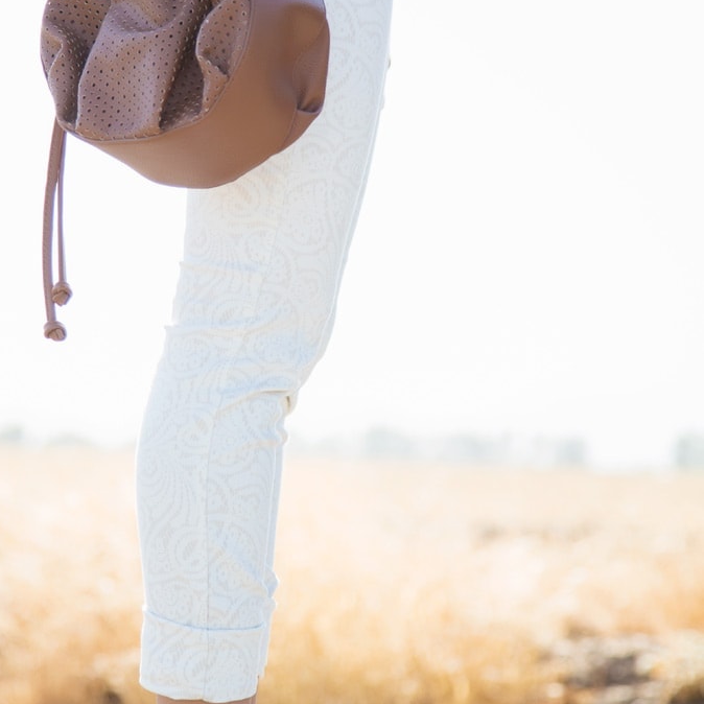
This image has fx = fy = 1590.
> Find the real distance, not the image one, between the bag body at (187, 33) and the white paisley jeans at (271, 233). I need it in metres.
About 0.17 m, straight-line.
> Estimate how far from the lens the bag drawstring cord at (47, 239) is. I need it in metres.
That's 1.31 m.
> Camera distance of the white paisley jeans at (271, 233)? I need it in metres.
About 1.24 m from the camera.
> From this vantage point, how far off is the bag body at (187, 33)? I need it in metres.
1.18 m from the camera.
